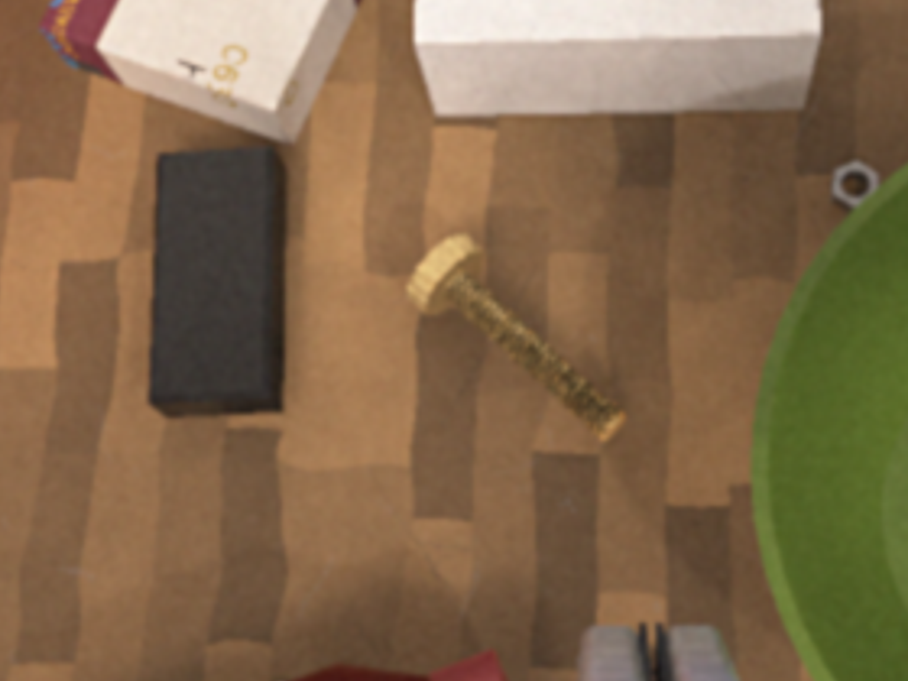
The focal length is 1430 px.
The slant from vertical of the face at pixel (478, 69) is 0 degrees.
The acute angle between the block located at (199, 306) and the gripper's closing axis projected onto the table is 88 degrees.
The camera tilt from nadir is 19 degrees.
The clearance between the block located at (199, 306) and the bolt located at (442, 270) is 2.9 cm.
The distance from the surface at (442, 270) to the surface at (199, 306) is 5.5 cm.
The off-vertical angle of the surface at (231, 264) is 90 degrees.
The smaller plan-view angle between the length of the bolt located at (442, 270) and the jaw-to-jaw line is 44 degrees.
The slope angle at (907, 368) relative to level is 47 degrees.
